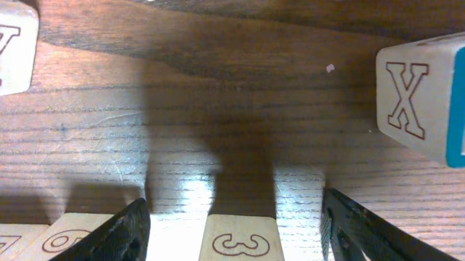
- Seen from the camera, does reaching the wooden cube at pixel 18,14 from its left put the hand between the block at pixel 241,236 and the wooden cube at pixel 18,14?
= no
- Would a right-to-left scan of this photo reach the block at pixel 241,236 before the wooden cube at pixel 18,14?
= yes
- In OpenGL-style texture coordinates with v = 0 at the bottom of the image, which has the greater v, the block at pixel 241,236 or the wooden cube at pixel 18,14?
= the wooden cube
